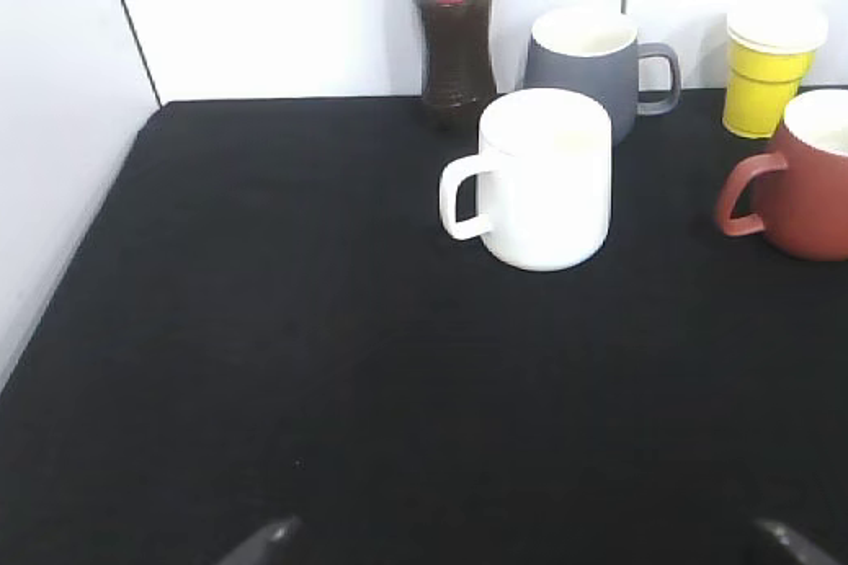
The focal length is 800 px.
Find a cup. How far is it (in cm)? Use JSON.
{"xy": [830, 170], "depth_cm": 47.7}
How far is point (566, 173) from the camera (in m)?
0.468
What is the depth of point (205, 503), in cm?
39.6
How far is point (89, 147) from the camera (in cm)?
56.6
